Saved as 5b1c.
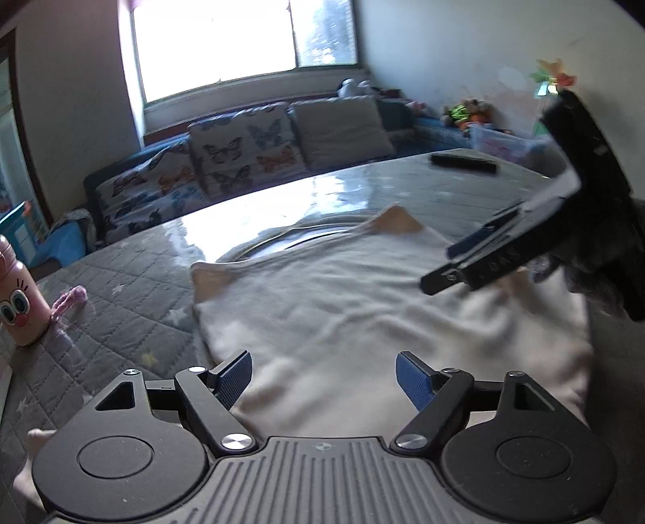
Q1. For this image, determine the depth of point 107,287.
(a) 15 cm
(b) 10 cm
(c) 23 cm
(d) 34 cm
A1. d

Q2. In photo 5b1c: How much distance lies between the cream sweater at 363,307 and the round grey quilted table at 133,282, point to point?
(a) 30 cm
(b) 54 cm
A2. a

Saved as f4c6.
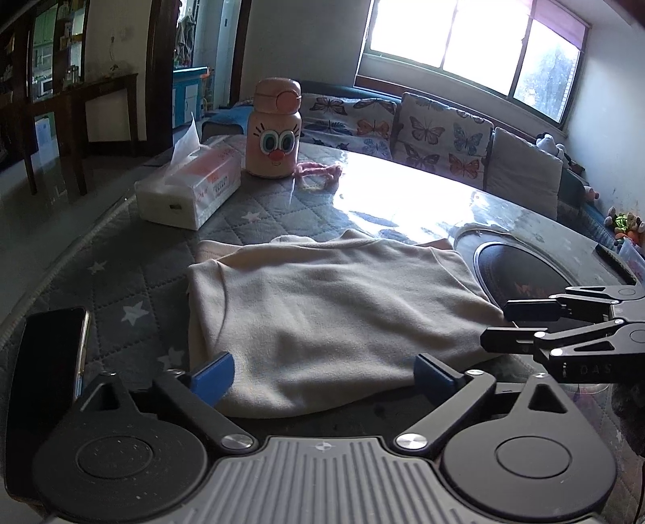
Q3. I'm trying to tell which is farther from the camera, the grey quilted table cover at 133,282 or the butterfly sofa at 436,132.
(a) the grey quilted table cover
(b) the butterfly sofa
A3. b

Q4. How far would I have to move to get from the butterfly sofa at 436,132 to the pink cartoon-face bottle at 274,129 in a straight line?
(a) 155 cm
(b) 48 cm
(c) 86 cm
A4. a

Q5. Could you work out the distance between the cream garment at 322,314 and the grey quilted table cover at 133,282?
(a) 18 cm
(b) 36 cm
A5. a

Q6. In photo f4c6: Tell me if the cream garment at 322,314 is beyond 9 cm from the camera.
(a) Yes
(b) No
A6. a

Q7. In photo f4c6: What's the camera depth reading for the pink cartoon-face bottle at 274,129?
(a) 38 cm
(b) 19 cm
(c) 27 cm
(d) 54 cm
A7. a

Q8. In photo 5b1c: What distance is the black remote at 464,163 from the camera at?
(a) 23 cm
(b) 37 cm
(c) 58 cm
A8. c

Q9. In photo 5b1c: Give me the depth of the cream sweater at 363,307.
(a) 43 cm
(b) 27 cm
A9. b

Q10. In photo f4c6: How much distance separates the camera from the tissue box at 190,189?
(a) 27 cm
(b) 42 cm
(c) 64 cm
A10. a

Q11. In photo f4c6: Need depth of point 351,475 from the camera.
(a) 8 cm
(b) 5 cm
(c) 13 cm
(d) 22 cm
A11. b

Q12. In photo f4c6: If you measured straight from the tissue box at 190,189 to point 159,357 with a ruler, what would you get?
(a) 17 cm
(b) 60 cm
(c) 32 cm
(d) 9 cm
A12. a

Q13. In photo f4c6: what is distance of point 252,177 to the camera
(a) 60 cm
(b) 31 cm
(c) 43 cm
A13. c

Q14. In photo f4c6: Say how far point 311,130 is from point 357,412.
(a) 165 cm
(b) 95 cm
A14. a

